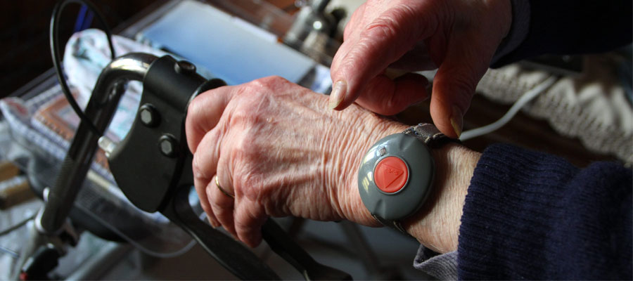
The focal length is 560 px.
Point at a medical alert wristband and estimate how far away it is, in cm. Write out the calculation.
Pixel: (399, 173)
Edges: (375, 217), (427, 124)
Size in pixels = √((427 − 375)² + (217 − 124)²) = 107 px
True size ≈ 5.2 cm
Depth = focal length × true size ÷ size in pixels = 560 × 5.2 ÷ 107 = 27.2 cm
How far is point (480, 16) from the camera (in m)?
0.334
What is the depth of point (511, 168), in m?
0.259
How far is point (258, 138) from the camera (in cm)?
31.8
